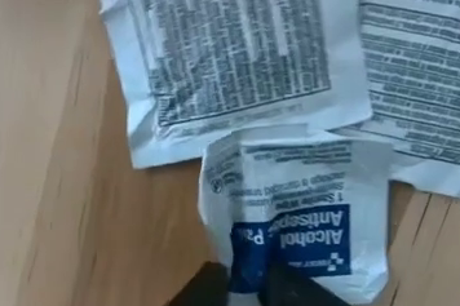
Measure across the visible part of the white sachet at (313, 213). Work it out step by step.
Physical span ≈ 3.8 cm
Edge pixels: (199, 210), (387, 216)
Span in the image = sqrt((387 - 199)^2 + (216 - 210)^2) = 188 px
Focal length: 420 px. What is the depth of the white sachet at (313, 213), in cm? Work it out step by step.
Depth = focal length * physical span / span in the image = 420 * 3.8 / 188 = 8.5 cm
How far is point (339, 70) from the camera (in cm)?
7.3
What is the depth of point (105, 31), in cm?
7.3
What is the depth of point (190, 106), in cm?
7.6
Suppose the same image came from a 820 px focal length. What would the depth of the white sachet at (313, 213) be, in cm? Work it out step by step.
Depth = focal length * physical span / span in the image = 820 * 3.8 / 188 = 16.6 cm
